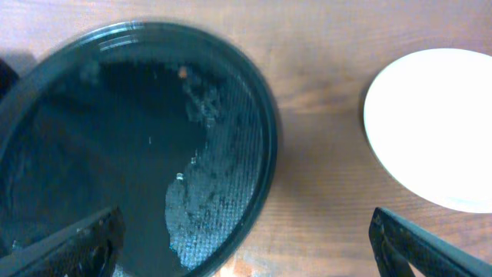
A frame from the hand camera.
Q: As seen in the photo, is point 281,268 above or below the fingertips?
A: below
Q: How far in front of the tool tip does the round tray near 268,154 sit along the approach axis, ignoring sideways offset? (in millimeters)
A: about 177mm
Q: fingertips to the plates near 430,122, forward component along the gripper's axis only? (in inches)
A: about 7.9in
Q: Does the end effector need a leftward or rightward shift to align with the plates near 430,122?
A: right
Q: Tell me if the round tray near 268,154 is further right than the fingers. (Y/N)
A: Y
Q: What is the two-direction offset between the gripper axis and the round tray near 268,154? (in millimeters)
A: right 27mm, then down 63mm
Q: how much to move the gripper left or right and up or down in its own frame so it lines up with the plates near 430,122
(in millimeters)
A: right 218mm, then down 33mm
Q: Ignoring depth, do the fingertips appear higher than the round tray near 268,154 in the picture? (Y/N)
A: N
